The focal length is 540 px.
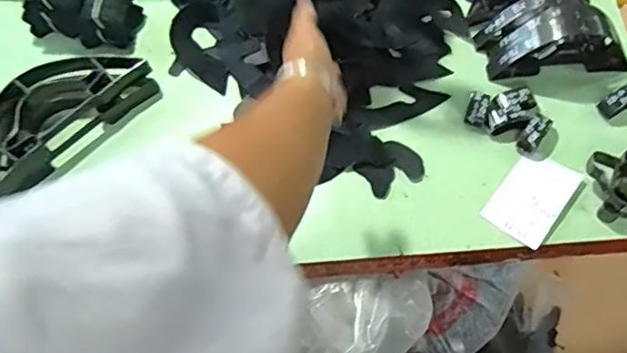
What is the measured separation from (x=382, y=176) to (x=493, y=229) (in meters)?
0.19

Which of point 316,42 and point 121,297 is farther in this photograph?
point 316,42

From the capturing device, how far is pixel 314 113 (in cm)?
49.6

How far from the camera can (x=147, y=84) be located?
3.106 ft

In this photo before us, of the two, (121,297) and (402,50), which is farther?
(402,50)

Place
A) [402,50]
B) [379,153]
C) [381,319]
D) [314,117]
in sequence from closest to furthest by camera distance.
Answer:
[314,117], [381,319], [379,153], [402,50]

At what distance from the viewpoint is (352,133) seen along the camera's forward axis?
2.926 ft

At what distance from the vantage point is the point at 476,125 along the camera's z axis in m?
0.87

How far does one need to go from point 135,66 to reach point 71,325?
2.594ft

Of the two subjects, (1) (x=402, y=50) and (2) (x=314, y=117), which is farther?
(1) (x=402, y=50)

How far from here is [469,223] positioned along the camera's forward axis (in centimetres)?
80.2

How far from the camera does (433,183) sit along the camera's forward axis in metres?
0.84

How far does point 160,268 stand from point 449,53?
817mm

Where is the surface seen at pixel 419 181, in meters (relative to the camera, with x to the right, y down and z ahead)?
(0.175, 0.007, 0.850)

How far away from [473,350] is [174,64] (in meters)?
0.71

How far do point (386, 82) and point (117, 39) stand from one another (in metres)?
0.46

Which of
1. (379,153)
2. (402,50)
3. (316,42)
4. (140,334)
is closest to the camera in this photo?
(140,334)

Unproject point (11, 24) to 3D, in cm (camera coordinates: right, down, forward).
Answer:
(-51.6, -27.0, 109.0)

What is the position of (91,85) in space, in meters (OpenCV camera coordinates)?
(-0.322, -0.138, 0.906)

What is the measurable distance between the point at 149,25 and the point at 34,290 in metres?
0.91

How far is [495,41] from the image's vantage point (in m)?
0.92

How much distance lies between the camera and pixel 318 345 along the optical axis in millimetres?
827

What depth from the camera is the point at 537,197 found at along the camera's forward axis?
0.80 m
